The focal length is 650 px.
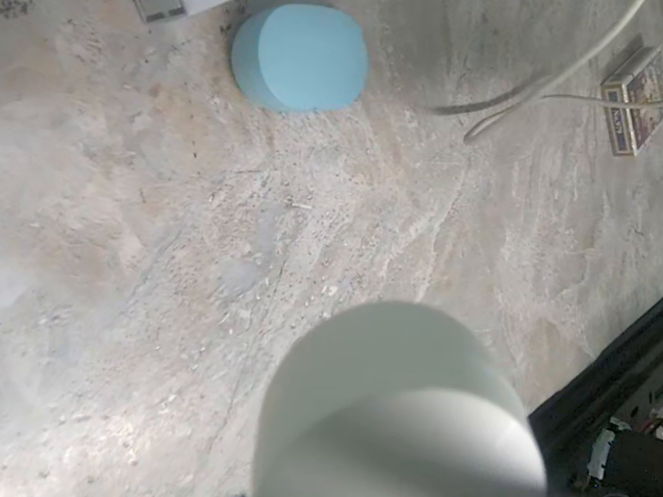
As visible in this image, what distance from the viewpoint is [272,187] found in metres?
0.283

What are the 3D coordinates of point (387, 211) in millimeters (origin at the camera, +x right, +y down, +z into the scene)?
(30, -19, 332)

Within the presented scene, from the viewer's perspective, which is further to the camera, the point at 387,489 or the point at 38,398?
the point at 38,398

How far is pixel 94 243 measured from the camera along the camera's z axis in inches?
9.25

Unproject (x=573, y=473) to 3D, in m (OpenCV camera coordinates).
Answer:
(0.172, 0.145, 0.465)

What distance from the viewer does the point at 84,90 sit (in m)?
0.226

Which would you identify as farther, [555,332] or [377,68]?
[555,332]

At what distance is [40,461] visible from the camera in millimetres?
234

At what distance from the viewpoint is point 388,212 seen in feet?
1.093

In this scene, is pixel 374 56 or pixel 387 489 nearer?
pixel 387 489

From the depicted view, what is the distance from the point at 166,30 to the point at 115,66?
2.4 cm

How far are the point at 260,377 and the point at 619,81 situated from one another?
0.361 meters

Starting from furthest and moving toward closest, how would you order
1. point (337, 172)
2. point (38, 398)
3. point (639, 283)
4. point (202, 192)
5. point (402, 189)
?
point (639, 283) → point (402, 189) → point (337, 172) → point (202, 192) → point (38, 398)

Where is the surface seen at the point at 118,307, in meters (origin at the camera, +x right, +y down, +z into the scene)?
(-0.074, 0.018, 0.244)

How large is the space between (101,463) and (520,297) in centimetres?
27.3

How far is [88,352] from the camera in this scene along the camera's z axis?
0.239 meters

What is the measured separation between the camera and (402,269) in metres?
0.344

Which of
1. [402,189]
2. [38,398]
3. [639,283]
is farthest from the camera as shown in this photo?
[639,283]

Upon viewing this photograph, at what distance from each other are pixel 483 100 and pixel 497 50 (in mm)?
35

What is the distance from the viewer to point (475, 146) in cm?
37.8

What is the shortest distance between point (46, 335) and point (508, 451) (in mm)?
183

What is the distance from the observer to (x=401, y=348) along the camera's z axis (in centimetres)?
9.3
